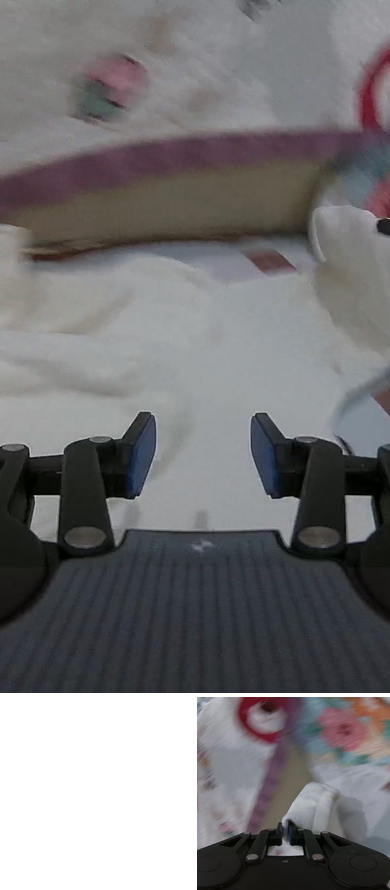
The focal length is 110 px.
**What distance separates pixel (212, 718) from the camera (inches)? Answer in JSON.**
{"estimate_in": 9.0}

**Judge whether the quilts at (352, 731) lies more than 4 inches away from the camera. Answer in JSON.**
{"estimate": true}

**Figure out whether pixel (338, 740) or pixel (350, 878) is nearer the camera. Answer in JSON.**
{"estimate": "pixel (350, 878)"}

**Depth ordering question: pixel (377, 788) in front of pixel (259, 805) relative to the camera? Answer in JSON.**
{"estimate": true}

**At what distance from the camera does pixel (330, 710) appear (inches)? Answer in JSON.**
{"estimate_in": 9.3}

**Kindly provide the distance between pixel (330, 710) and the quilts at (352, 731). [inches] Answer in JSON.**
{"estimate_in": 3.4}

